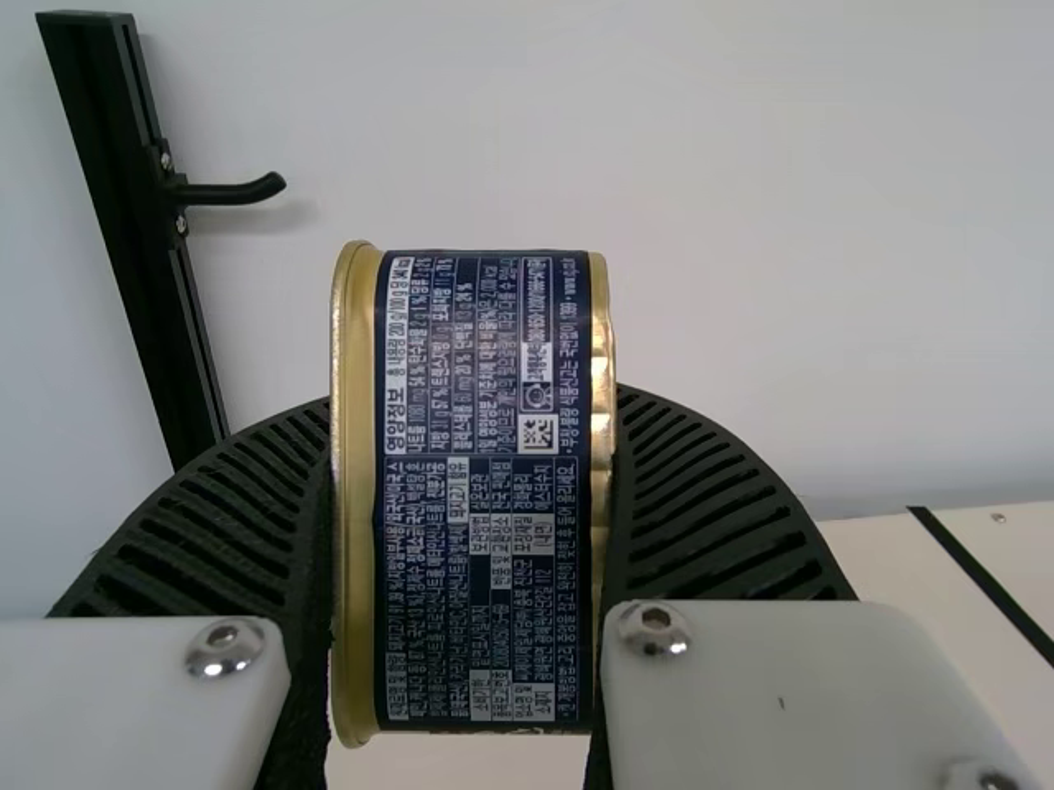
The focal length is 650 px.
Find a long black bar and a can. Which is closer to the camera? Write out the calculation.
Long black bar: at (93, 48), depth ≈ 37.1 cm
Can: at (473, 369), depth ≈ 10.4 cm
Compare the depths: 10.4 < 37.1
Closer to the camera: can
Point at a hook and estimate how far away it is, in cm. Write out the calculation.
Pixel: (185, 193)
Edges: (167, 194), (285, 186)
Size in pixels = sqrt((285 - 167)^2 + (194 - 186)^2) = 118 px
Physical size ≈ 7.8 cm
Distance from the camera = focal length * physical size / size in pixels = 650 * 7.8 / 118 = 43.0 cm
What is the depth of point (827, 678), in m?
0.062
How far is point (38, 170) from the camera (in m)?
0.447
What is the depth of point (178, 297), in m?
0.469
